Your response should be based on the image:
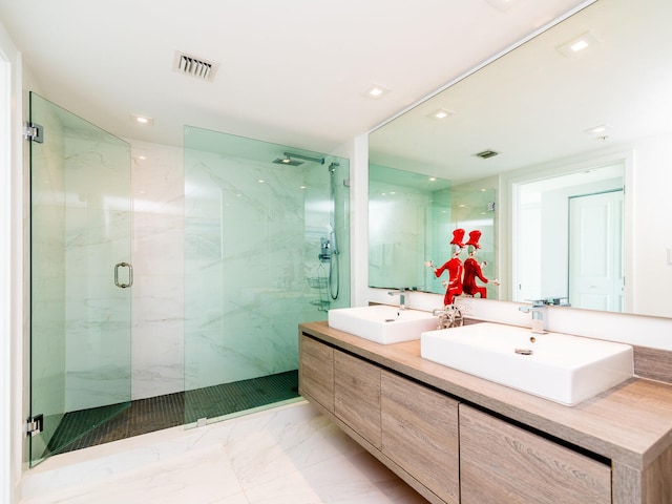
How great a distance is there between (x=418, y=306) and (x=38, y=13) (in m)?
2.45

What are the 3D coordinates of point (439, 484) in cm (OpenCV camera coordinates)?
(38, 85, 122)

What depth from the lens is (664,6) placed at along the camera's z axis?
116cm

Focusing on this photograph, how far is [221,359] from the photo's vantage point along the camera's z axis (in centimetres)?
255

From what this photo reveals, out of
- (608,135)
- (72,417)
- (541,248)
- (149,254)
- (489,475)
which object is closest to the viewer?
(489,475)

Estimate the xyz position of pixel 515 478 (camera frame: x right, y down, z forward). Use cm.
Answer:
(53, 67, 98)

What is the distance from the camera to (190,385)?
7.82 ft

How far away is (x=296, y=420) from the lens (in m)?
2.40

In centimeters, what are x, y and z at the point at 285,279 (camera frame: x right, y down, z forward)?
(-42, 23, 274)

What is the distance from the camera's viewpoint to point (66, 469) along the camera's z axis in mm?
1765

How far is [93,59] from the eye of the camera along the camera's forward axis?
1.68m

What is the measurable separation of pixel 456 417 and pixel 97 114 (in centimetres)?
285

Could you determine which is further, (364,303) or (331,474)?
(364,303)

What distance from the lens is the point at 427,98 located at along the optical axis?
208 centimetres

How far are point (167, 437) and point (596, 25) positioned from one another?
300cm

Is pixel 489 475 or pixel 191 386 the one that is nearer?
pixel 489 475

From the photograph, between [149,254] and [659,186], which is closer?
[659,186]

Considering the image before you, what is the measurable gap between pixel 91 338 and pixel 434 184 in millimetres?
2665

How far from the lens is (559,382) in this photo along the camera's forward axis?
0.98m

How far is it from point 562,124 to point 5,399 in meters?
2.79

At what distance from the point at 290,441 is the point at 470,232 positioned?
1752 mm

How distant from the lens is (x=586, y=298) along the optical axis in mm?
1413

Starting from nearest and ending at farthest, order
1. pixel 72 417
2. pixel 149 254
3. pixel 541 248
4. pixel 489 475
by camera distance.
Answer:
pixel 489 475
pixel 541 248
pixel 72 417
pixel 149 254
